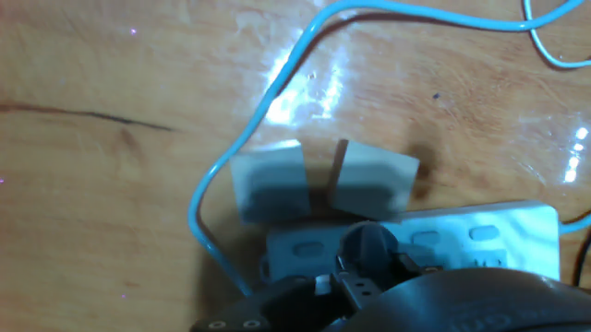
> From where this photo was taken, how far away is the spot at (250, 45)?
12.4in
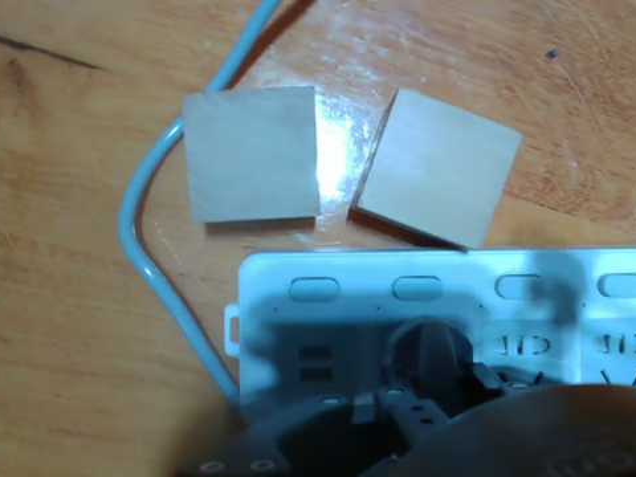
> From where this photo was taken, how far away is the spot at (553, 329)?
9.6in
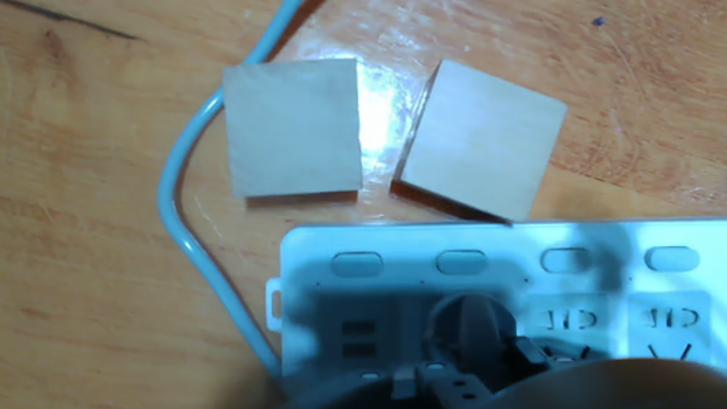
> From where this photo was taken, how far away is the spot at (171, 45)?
10.7in
